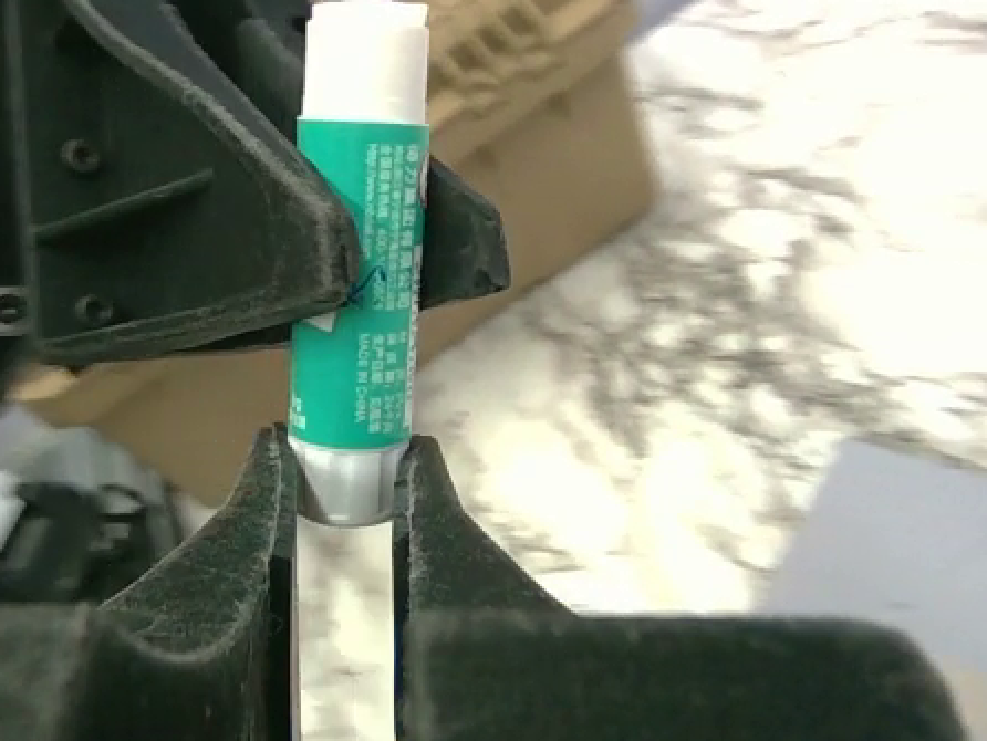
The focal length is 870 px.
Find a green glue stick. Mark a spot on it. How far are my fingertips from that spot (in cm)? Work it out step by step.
Where the fingertips would meet: pixel (366, 456), depth ≈ 14.9 cm
Green glue stick: pixel (361, 131), depth ≈ 11.8 cm
Forward = object depth − fingertip depth = 11.8 − 14.9 = -3.1 cm
Right of the fingertips ≈ 0.1 cm
Down from the fingertips ≈ -4.8 cm
Distance = √(forward² + right² + down²) = √((-3.1)² + 0.1² + (-4.8)²) = 5.7 cm
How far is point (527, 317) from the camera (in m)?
0.632
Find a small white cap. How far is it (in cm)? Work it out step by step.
Location: (366, 47)
Edge pixels: (306, 57), (426, 63)
Size in the image = √((426 − 306)² + (63 − 57)²) = 120 px
Actual size ≈ 1.7 cm
Distance = focal length × actual size / size in the image = 870 × 1.7 / 120 = 12.3 cm
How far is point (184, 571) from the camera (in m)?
0.089
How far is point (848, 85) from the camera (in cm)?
62.9
